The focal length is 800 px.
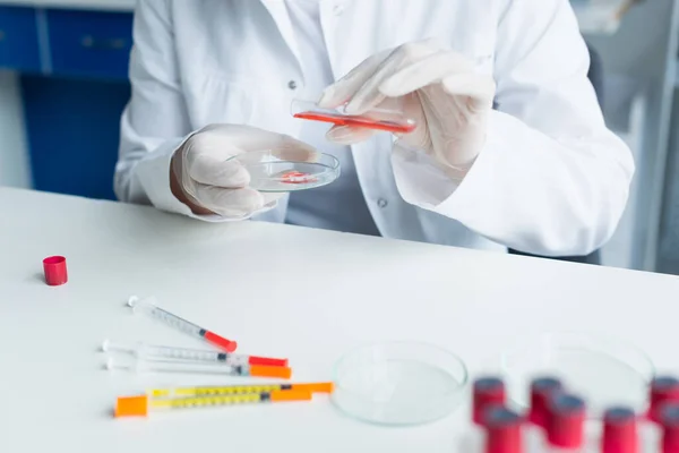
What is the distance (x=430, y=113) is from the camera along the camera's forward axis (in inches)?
28.5

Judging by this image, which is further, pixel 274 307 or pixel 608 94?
pixel 608 94

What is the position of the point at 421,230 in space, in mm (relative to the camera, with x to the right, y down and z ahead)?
(100, 5, 976)

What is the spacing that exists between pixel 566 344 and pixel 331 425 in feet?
0.58

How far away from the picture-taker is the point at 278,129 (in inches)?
38.4

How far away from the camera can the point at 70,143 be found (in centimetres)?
229

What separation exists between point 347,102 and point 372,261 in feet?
0.51

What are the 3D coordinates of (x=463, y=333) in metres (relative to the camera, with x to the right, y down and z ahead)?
(0.10, 0.08, 0.62)

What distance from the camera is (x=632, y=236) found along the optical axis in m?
1.86

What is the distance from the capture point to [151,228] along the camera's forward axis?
0.84 m

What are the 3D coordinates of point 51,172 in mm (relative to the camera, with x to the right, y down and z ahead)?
(-843, -157, 2342)

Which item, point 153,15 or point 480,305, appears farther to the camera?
point 153,15

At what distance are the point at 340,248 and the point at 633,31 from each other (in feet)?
4.20

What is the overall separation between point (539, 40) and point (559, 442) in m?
0.64

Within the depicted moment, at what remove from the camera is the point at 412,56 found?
646mm

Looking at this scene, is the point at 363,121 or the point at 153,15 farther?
the point at 153,15

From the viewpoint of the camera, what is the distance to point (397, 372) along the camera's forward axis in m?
0.56

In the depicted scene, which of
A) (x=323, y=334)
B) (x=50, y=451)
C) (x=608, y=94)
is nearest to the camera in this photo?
(x=50, y=451)

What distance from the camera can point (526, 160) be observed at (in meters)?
0.80

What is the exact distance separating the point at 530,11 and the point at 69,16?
4.46ft

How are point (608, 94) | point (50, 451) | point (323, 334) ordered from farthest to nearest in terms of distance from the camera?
1. point (608, 94)
2. point (323, 334)
3. point (50, 451)

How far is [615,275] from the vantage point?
71cm

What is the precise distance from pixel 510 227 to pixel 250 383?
1.23 ft
